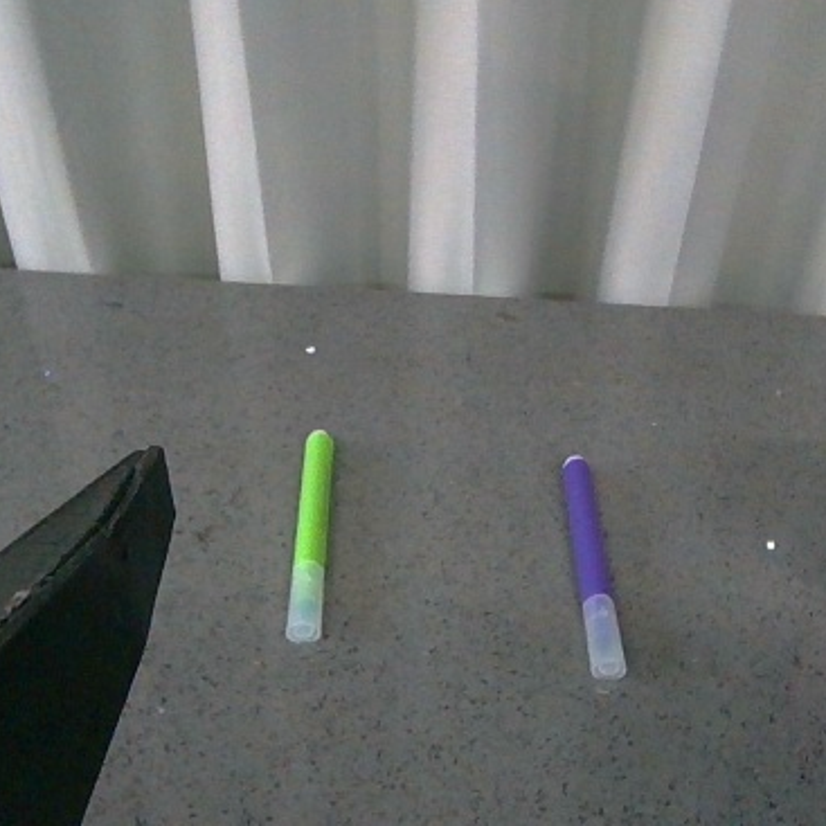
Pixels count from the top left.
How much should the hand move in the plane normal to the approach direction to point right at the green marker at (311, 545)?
Move the gripper 7.4 cm left and 26.1 cm down.

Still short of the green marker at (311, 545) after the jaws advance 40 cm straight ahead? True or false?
false

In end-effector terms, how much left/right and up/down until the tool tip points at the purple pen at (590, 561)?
I'd say 6.5 cm right and 26.8 cm down.

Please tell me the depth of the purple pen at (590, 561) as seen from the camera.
Roughly 44.8 cm from the viewpoint.

